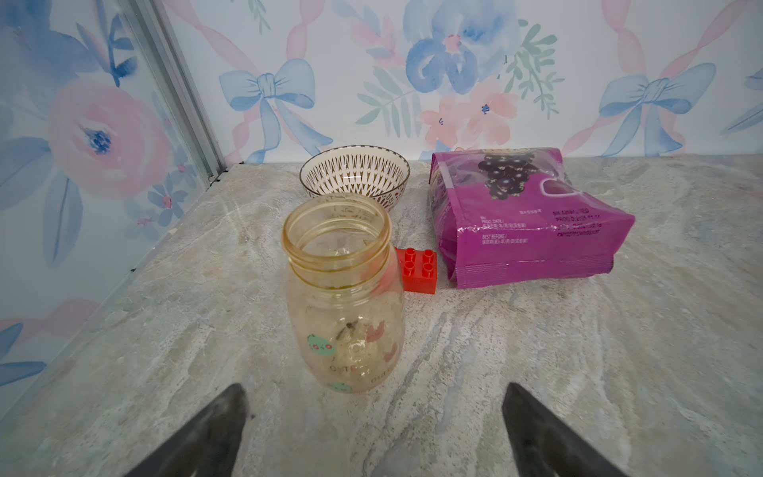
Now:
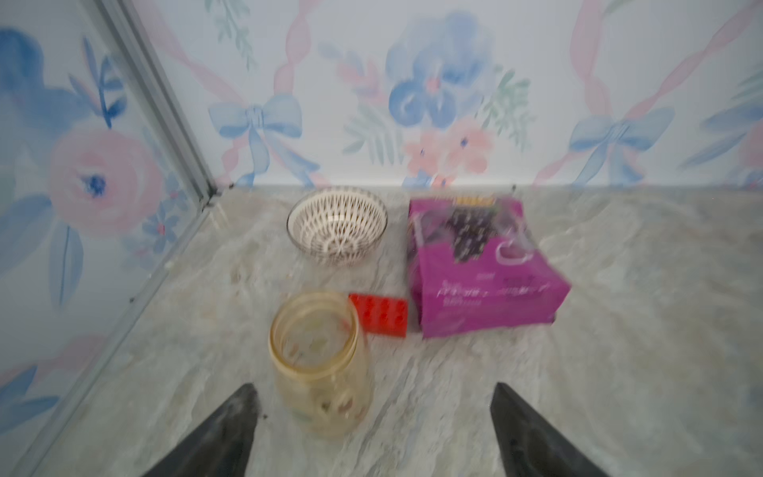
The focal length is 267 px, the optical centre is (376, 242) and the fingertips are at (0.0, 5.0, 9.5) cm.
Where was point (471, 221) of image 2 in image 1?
[506, 162]
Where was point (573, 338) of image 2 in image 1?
[633, 292]
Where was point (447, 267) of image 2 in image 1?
[484, 204]
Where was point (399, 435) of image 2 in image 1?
[436, 393]
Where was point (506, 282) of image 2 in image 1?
[556, 215]
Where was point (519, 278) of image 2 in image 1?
[571, 212]
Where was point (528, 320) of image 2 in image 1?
[581, 266]
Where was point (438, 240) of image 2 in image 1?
[471, 181]
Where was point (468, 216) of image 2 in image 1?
[502, 158]
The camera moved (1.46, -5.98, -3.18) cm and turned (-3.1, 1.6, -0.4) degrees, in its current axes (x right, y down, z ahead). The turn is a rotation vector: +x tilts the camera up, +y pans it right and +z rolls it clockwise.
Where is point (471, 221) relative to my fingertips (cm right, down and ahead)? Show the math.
Match in image 1: (506, 162)
Lens distortion: small
Corrected for the turn = (506, 162) rotated by (3.1, -1.6, 0.4) degrees = (500, 148)
Shift in y = 148 − 221 = -73 px
Pixels from centre = 148 − 242 = -94 px
Depth = (focal length × move down − pixels from centre × move ahead) / shift = (267 × (-5.98) − (-94) × (-3.18)) / (-73) = (-1596.66 − 298.92) / (-73) = -1895.58 / (-73) = 26.0 cm
Right of the camera ≈ 9.3 cm
Down from the camera ≈ -1.9 cm
Offset = (right, down, depth) − fingertips = (9.3, -1.9, 26.0) − (0.0, 5.0, 9.5) = (9.3, -6.9, 16.5) cm
If I closed now, would that point be between the fingertips? no
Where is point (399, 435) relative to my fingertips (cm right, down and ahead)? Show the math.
Match in image 1: (436, 393)
Lens distortion: small, but non-square pixels can throw off triangulation
Depth by eye ≈ 21.1 cm
Right of the camera ≈ 1.9 cm
Down from the camera ≈ 14.3 cm
Offset = (right, down, depth) − fingertips = (1.9, 14.3, 21.1) − (0.0, 5.0, 9.5) = (1.9, 9.3, 11.6) cm
If I closed now, would that point be between the fingertips? no
